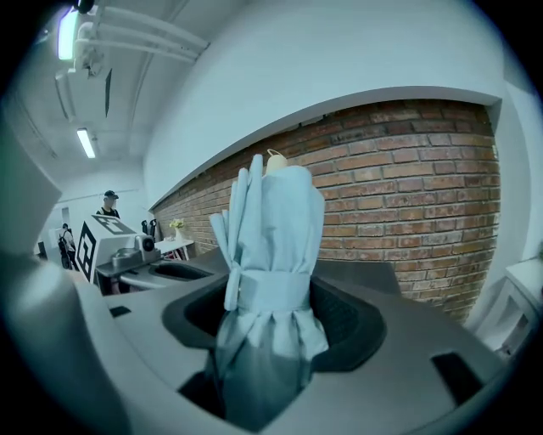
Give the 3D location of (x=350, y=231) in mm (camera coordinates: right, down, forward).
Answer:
(358, 74, 527)

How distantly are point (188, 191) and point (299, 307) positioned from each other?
5.226 ft

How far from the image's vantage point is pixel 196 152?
2.803 feet

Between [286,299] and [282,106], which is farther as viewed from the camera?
[282,106]

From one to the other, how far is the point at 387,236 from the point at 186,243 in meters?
1.829

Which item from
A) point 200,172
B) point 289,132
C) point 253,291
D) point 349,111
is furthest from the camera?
point 200,172

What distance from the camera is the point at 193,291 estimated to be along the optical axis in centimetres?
5.3

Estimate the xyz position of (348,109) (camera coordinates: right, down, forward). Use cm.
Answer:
(33.6, -46.6, 41.8)

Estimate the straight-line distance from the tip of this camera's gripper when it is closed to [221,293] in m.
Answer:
0.044

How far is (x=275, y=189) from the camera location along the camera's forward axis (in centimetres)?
8.9

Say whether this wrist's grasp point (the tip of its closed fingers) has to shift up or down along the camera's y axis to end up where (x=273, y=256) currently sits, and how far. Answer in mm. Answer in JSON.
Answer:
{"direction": "up", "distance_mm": 28}

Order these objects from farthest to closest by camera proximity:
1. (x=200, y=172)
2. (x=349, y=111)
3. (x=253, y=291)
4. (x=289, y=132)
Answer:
1. (x=200, y=172)
2. (x=289, y=132)
3. (x=349, y=111)
4. (x=253, y=291)

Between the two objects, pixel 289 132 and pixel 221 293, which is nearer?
pixel 221 293

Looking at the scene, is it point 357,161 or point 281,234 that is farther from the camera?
point 357,161

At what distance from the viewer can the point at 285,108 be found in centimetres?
44.2

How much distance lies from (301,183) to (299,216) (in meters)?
0.025

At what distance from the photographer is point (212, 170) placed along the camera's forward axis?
3.209ft

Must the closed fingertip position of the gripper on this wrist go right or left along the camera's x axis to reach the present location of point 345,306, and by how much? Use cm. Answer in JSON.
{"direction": "right", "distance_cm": 4.4}

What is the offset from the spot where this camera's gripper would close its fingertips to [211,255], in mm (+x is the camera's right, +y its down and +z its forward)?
(-460, 258, 811)

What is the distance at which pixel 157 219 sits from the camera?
8.942ft

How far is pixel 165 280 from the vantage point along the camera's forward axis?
92mm

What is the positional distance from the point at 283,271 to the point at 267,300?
0.066 feet

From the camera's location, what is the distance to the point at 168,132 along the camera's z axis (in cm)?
117.2

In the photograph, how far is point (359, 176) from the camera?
46.8cm

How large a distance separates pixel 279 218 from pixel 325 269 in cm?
56.2

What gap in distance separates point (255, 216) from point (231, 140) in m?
0.724

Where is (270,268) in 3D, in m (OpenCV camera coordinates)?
(-0.001, 0.033, 0.076)
